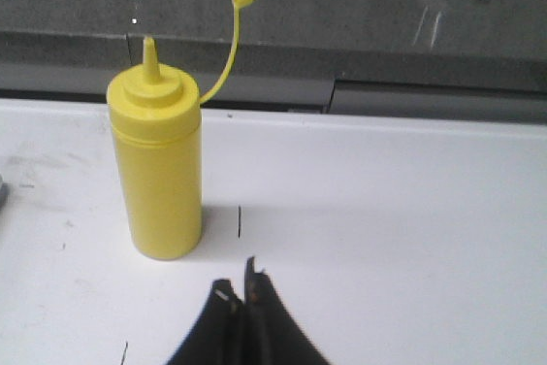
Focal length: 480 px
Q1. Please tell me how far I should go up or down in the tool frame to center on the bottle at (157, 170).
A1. 3.4 centimetres down

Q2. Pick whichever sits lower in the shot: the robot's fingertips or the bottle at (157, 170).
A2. The robot's fingertips

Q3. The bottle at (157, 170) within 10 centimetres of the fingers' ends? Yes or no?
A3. No

